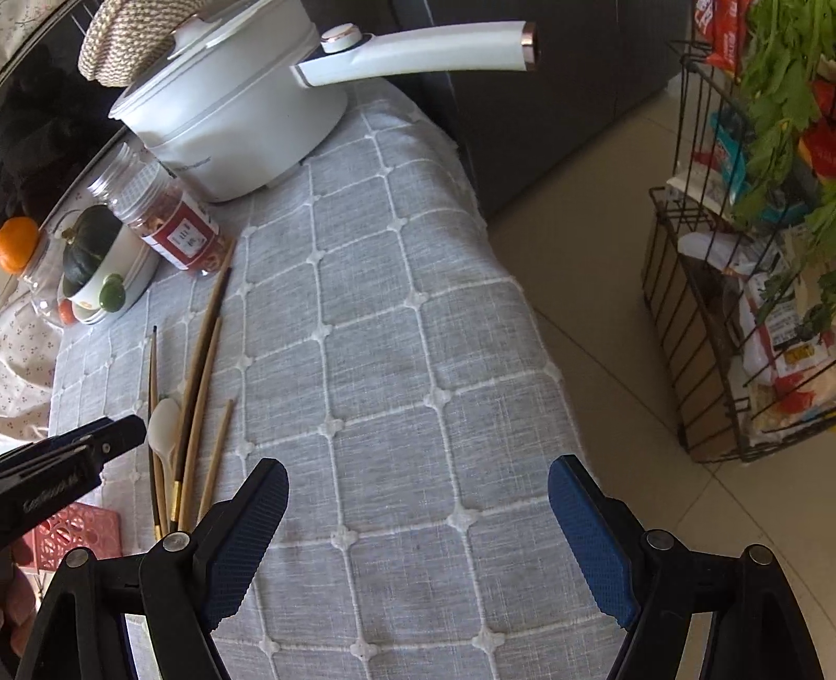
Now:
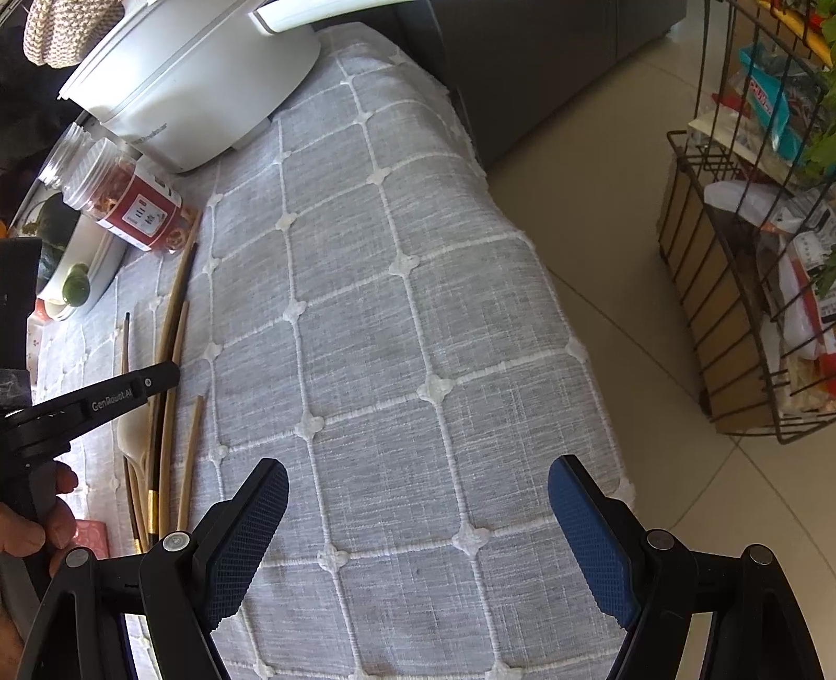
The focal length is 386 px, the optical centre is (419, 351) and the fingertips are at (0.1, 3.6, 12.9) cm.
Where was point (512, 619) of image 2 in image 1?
[496, 587]
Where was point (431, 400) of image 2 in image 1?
[434, 407]
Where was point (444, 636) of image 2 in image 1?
[438, 605]
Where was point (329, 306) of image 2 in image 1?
[352, 329]
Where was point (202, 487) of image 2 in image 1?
[227, 478]
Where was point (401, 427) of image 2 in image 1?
[409, 428]
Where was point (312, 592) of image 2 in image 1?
[323, 568]
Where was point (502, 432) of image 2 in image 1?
[491, 432]
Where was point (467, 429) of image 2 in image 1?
[462, 429]
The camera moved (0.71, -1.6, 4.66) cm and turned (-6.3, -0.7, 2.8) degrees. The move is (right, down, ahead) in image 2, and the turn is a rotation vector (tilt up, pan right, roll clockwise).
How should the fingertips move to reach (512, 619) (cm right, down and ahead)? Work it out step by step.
Same point in image 1: (496, 587)
Lens distortion: too large to triangulate
Estimated depth ≈ 13.6 cm
Right of the camera ≈ 4.1 cm
Down from the camera ≈ 11.7 cm
From the fingertips = (right, down, depth) − fingertips = (4.1, 11.7, 13.6) − (0.1, 3.6, 12.9) = (4.0, 8.1, 0.7) cm
Between the fingers? no
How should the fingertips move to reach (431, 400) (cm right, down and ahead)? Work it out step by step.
Same point in image 1: (434, 407)
Lens distortion: small
Without the rotation = (434, 407) rotated by (6.3, 0.7, -2.8) degrees = (440, 363)
Parallax in y = 363 − 400 = -37 px
Pixels from centre = 363 − 351 = 12 px
Depth = (focal length × move down − pixels from centre × move ahead) / parallax = (386 × (-1.6) − 12 × 4.66) / (-37) = (-617.6 − 55.92) / (-37) = -673.52 / (-37) = 18.2 cm
Right of the camera = (x − centre x) × depth / focal length = (431 − 419) × 18.2 / 386 = 0.6 cm
Down from the camera = (y − centre y) × depth / focal length = (400 − 351) × 18.2 / 386 = 2.3 cm
From the fingertips = (right, down, depth) − fingertips = (0.6, 2.3, 18.2) − (0.1, 3.6, 12.9) = (0.5, -1.3, 5.3) cm
Between the fingers? no
